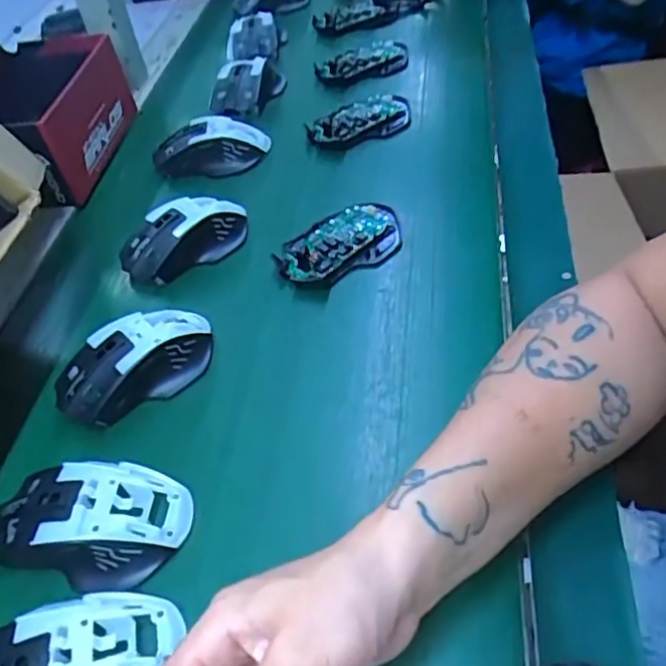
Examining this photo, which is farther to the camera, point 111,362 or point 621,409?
point 111,362

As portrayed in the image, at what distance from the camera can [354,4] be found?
83.6 cm

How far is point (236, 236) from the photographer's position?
54.1 cm

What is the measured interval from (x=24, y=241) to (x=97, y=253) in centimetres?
7.0

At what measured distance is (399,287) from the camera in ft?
1.600

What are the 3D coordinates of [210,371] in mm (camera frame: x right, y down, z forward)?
(-88, 28, 458)

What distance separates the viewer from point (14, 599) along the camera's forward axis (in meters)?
0.367

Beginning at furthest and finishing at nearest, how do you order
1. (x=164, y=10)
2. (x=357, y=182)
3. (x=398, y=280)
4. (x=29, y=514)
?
(x=164, y=10) > (x=357, y=182) > (x=398, y=280) > (x=29, y=514)

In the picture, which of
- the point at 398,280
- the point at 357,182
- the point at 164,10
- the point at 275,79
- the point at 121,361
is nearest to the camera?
the point at 121,361

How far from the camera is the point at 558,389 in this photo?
32.2 cm

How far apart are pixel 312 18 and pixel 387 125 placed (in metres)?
0.284

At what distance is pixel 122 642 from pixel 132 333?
20.1 cm

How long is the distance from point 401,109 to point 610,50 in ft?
1.647

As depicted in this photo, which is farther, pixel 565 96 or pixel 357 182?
pixel 565 96

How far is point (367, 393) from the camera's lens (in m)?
0.425

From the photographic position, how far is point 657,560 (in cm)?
44.7

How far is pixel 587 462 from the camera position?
1.080ft

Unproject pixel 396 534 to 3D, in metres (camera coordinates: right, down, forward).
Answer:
(0.028, 0.087, 0.274)

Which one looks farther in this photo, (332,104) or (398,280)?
(332,104)

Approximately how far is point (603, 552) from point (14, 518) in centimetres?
33.4

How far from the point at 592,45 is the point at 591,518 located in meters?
0.823

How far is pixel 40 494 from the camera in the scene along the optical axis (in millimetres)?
365

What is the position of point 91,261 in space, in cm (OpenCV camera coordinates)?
(-24.3, -7.2, 63.8)
